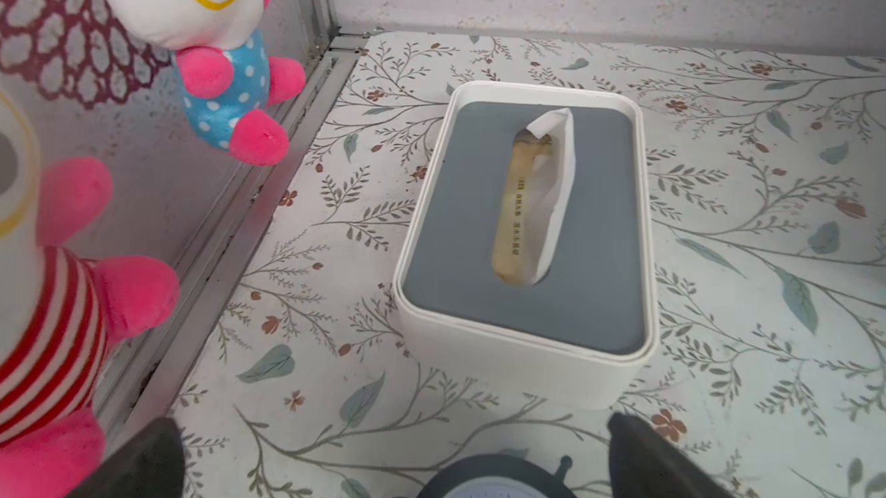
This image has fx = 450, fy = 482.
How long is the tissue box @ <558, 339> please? Lengthwise, the tissue box @ <558, 339> comes in at around 0.18 meters.
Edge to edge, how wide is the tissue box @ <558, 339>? Measured across, the tissue box @ <558, 339> comes to 0.12 meters.
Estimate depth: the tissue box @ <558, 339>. The tissue box @ <558, 339> appears at a camera distance of 0.19 meters.
